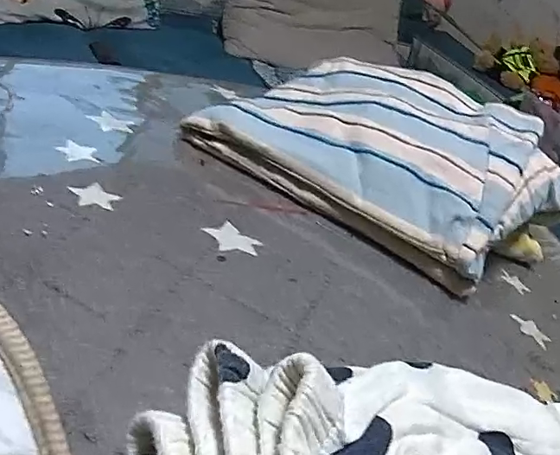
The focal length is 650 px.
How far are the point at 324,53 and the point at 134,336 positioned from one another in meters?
1.876

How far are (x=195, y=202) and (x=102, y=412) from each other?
160 millimetres

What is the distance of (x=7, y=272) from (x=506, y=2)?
7.709ft

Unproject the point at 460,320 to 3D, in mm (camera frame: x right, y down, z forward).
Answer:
(103, 50, 354)

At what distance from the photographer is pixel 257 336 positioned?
273 mm

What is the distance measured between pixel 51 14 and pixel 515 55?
1428mm

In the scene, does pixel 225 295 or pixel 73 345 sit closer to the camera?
pixel 73 345

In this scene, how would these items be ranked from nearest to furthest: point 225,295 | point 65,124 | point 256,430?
1. point 256,430
2. point 225,295
3. point 65,124

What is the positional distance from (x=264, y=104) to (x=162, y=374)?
0.271m

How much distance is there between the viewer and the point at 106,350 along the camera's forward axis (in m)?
0.232

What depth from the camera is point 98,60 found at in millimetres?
1457

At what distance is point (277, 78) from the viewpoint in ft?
5.906

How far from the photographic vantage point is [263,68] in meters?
1.837

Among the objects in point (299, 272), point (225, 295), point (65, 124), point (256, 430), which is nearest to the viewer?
point (256, 430)

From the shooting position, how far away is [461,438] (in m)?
0.197

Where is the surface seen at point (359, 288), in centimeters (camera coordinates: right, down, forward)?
(4.2, 3.2, 33.8)

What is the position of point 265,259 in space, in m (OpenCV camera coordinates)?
(-0.007, 0.016, 0.327)

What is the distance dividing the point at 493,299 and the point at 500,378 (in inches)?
3.21

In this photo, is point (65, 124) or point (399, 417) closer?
point (399, 417)

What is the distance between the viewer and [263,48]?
1.926m

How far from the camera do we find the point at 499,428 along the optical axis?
0.213 meters

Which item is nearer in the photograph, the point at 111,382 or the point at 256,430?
the point at 256,430

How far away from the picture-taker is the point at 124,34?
1.696 m
